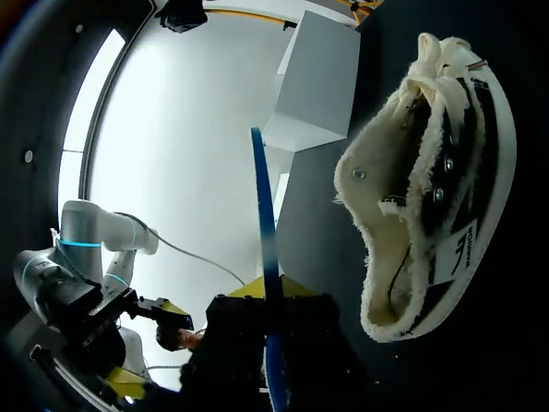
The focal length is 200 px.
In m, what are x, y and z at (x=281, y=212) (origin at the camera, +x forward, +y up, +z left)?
(0.695, -0.025, -0.026)

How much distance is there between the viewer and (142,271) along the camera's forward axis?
1406 mm

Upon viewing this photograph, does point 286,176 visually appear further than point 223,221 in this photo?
No

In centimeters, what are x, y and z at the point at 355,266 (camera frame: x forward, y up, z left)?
(23.5, -8.1, -10.8)

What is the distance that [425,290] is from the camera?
0.073 meters

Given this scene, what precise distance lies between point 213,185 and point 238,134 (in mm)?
442

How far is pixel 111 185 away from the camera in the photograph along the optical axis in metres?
1.300

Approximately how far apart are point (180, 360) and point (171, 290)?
932 mm

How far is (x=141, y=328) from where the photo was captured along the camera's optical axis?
51.67 inches

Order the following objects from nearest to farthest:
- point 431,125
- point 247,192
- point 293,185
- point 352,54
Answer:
point 431,125, point 352,54, point 293,185, point 247,192

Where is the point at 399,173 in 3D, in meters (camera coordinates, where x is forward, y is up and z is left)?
(0.126, 0.026, -0.097)

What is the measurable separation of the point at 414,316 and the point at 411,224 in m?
0.072

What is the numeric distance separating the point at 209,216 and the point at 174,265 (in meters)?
0.555

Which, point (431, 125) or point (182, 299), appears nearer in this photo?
point (431, 125)

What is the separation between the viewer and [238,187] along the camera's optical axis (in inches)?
58.86

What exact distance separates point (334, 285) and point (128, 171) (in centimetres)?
176.7

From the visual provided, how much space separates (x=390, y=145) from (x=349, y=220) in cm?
17.4

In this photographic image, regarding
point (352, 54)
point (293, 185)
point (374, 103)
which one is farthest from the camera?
point (293, 185)

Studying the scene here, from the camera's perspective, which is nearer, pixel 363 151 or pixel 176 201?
pixel 363 151

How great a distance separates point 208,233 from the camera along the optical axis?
1503 mm

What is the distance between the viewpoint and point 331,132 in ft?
1.061

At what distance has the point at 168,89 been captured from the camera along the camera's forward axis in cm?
127.0

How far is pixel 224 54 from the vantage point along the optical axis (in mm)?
1285
